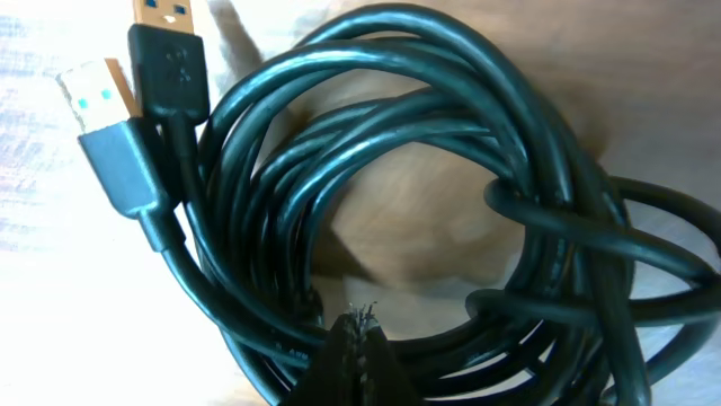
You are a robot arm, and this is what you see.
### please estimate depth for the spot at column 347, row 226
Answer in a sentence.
From the viewpoint of this photo, the spot at column 347, row 226 is 4.7 inches away.

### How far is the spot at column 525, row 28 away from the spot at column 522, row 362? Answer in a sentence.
The actual distance between the spot at column 525, row 28 and the spot at column 522, row 362 is close to 3.4 inches.

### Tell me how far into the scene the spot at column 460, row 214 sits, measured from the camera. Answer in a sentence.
The distance from the camera to the spot at column 460, row 214 is 4.5 inches.

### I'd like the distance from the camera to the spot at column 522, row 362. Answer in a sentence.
Relative to the camera, the spot at column 522, row 362 sits at a depth of 3.9 inches.

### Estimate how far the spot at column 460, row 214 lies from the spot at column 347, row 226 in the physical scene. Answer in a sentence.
A string stretched from the spot at column 347, row 226 to the spot at column 460, row 214 would measure 1.4 inches.

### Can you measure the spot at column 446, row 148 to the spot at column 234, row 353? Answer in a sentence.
The 3D distance between the spot at column 446, row 148 and the spot at column 234, row 353 comes to 3.1 inches.

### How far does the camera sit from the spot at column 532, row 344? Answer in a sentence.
Along the camera's viewing axis, the spot at column 532, row 344 is 3.9 inches out.

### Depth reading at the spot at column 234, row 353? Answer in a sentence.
From the lens, the spot at column 234, row 353 is about 4.0 inches away.

